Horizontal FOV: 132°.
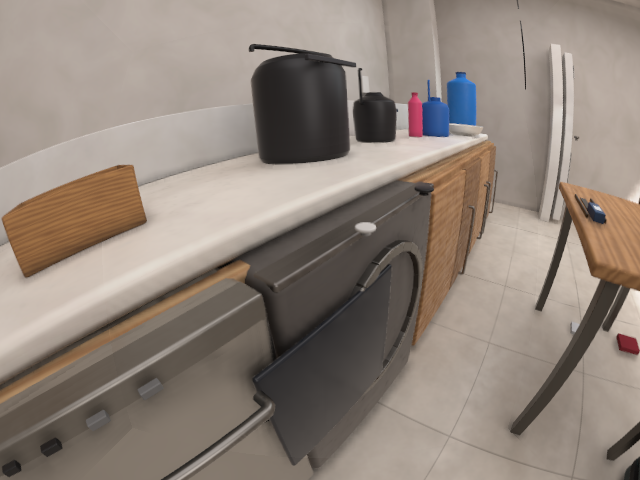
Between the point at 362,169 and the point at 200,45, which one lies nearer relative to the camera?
the point at 362,169

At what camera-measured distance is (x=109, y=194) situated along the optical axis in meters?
0.436

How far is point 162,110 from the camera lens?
1.246 m

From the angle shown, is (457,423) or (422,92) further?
(422,92)

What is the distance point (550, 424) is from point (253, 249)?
135.3cm

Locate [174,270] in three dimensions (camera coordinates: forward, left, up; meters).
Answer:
(0.376, 0.218, -0.046)

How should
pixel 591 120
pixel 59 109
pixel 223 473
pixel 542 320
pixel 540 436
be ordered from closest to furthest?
pixel 223 473, pixel 540 436, pixel 59 109, pixel 542 320, pixel 591 120

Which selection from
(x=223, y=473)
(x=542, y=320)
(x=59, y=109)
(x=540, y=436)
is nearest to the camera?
(x=223, y=473)

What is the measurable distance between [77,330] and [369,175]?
0.734 meters

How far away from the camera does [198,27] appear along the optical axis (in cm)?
120.8

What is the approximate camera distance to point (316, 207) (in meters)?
0.593

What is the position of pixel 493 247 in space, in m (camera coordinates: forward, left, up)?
(2.103, -1.518, -0.066)

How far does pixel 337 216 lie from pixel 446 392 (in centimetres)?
96.5

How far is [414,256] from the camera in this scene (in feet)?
2.574

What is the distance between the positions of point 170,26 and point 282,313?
1679 millimetres

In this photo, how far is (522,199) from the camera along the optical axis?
9.424 feet

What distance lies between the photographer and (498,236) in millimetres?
2279

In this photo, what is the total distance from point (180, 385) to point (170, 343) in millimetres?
64

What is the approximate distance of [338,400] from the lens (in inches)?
24.43

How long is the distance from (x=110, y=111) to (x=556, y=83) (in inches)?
149.27

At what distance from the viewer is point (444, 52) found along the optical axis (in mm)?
2769

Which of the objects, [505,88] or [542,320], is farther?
[505,88]

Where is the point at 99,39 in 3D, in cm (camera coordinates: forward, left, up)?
(82.1, 111.9, 101.7)
